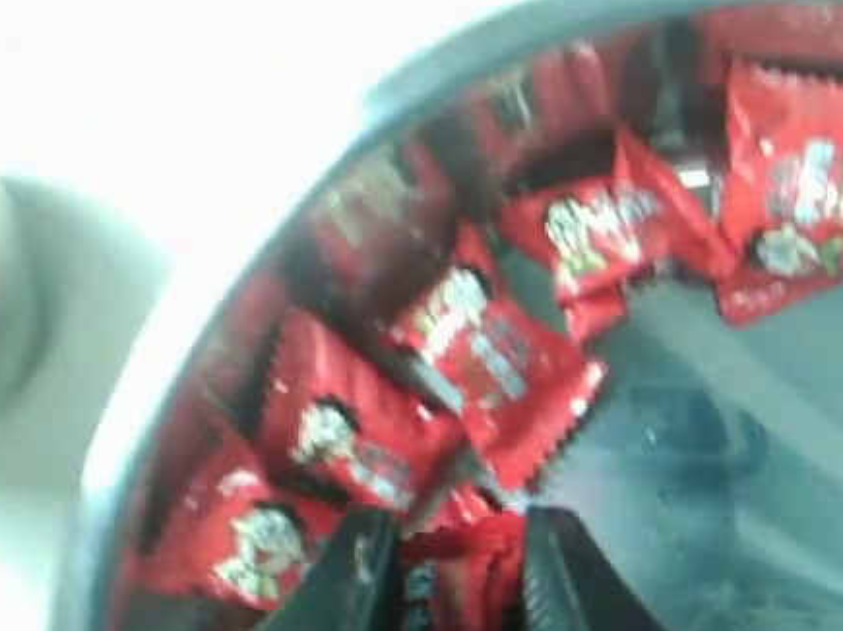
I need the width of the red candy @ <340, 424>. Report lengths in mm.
Roughly 23 mm

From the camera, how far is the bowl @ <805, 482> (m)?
Roughly 0.168 m

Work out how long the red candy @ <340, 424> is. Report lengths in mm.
Roughly 33 mm

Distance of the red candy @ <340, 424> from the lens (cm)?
Roughly 16.4 cm

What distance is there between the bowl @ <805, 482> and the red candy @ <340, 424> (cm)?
Roughly 8.2 cm

